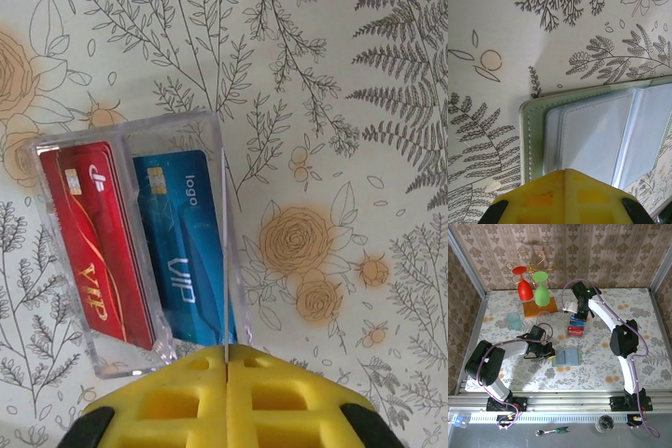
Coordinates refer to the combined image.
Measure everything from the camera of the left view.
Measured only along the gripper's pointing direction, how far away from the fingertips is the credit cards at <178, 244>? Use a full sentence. The fingertips would draw even with the credit cards at <178, 244> after a forward move of 6.0 centimeters.
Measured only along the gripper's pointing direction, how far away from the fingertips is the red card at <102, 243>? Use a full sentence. The fingertips would draw even with the red card at <102, 243> after a forward move of 6.4 centimeters.
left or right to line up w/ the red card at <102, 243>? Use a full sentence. The red card at <102, 243> is positioned to the gripper's left.
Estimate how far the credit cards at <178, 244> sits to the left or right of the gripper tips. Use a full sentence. With respect to the gripper tips, the lateral displacement of the credit cards at <178, 244> is 1.8 centimeters to the left.
